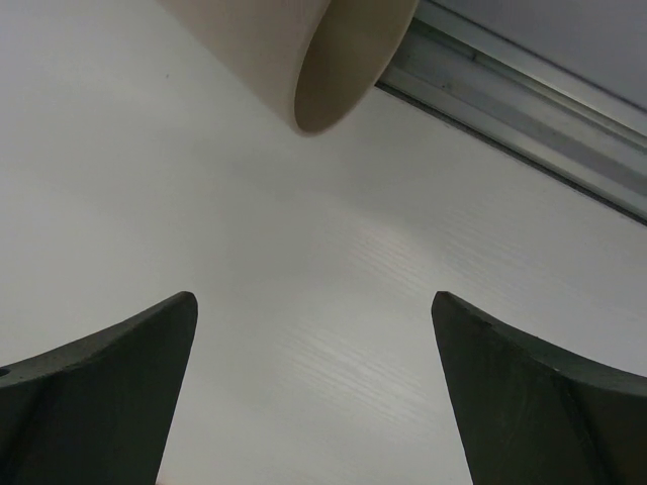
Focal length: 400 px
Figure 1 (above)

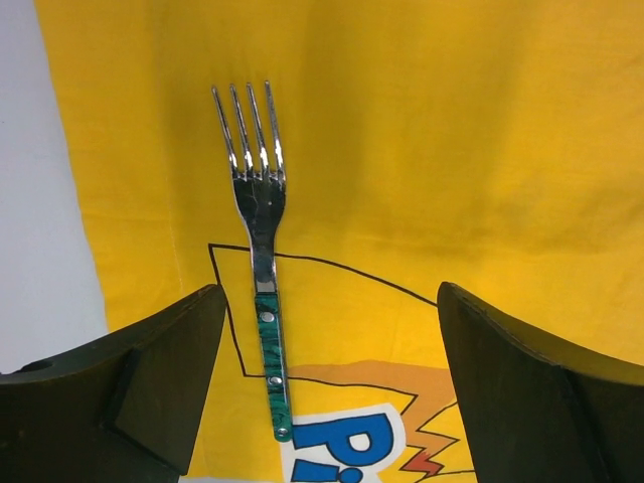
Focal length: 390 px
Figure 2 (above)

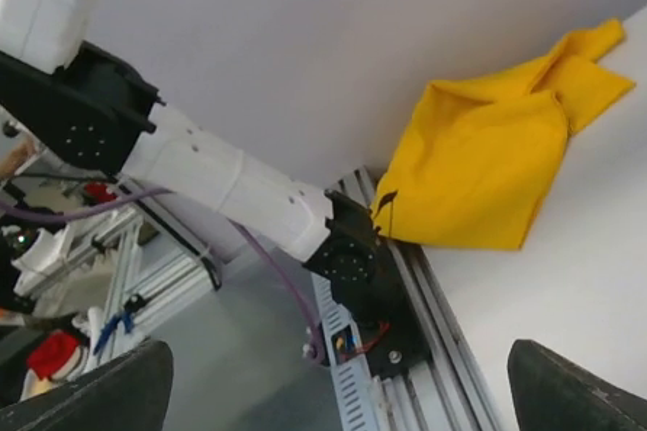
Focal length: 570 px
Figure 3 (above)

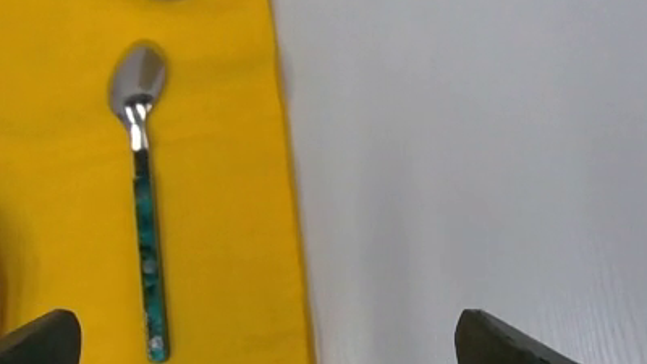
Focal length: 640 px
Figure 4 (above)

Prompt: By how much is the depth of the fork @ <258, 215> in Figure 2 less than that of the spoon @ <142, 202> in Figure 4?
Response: 208 mm

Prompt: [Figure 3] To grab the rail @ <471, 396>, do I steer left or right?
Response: right

